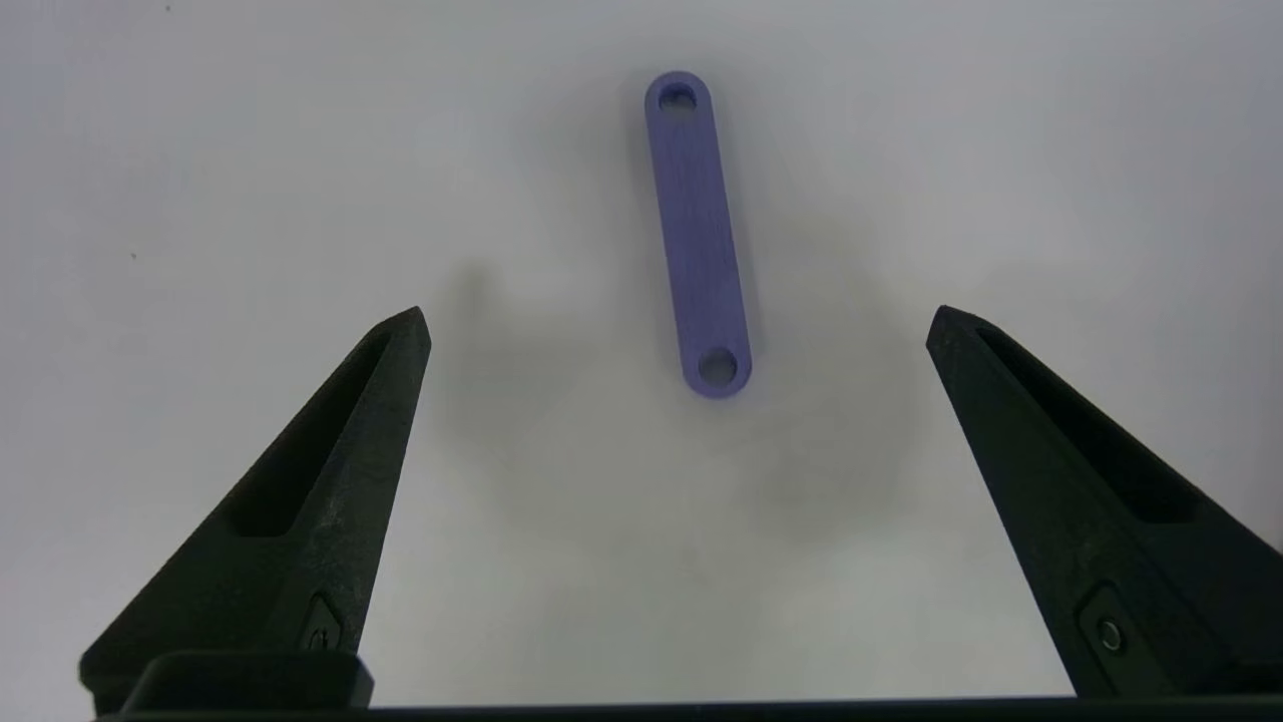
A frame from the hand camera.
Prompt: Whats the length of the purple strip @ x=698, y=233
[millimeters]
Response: About 87 millimeters, I think.

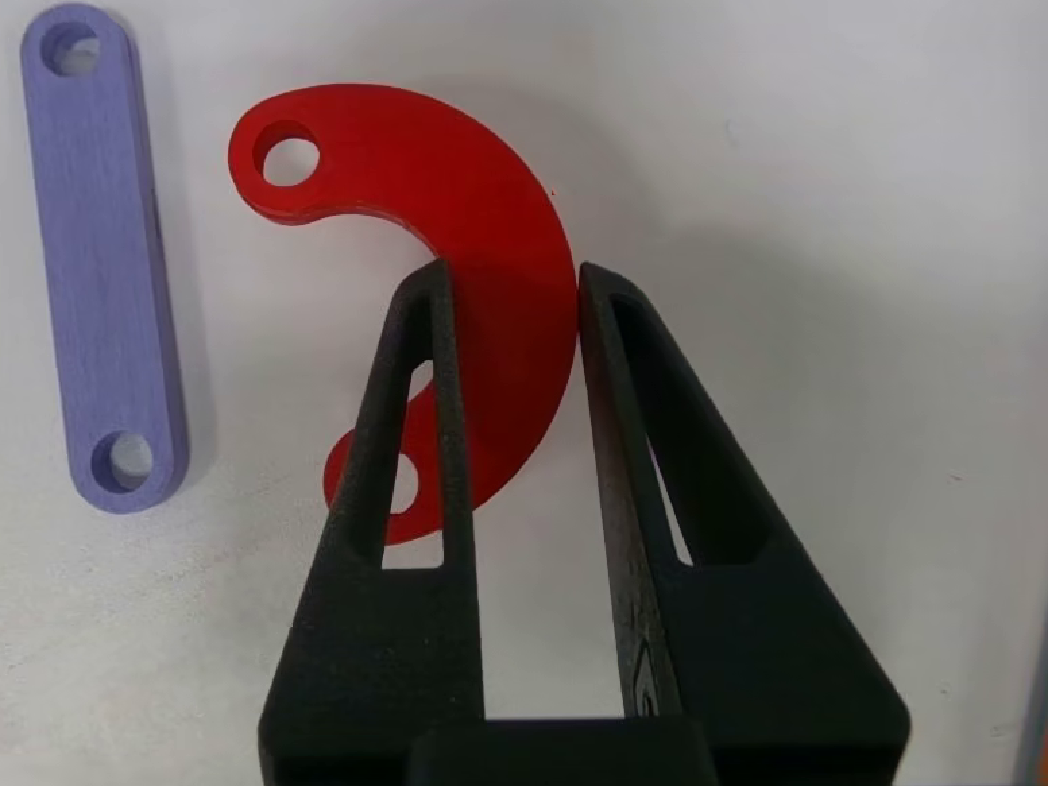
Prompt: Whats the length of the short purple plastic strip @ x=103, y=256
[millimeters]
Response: About 87 millimeters, I think.

